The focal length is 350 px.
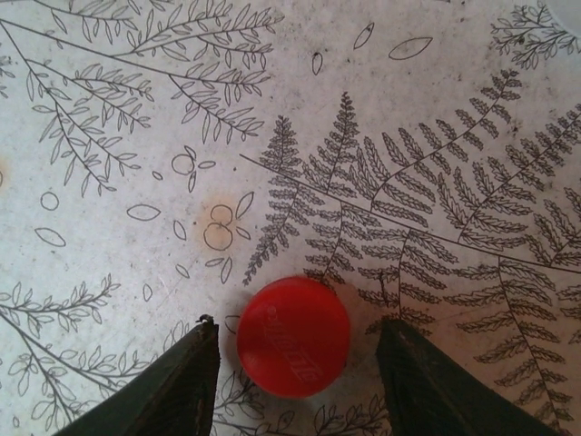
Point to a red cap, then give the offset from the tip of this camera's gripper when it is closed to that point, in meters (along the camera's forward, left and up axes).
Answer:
[293,335], offset (-0.005, 0.002, 0.003)

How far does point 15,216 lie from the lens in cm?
11.1

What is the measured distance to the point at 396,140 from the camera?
99 mm

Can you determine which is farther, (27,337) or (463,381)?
(27,337)

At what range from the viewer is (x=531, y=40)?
0.095m

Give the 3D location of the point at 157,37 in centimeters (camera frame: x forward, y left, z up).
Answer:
(10.8, 4.1, 5.6)

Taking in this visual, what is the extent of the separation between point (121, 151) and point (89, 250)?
0.032 m

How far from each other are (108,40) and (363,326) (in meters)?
0.116

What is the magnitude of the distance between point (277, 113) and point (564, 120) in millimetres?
78

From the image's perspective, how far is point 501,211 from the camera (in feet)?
0.311

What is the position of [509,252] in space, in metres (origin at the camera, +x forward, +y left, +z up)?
(0.094, -0.059, -0.008)

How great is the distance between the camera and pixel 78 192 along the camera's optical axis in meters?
0.109

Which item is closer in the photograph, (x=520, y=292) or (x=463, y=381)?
(x=463, y=381)

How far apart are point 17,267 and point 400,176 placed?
0.121m

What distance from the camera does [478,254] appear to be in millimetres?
95

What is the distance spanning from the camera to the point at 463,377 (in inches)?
2.42

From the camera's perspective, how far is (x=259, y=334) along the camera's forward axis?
3.61 inches
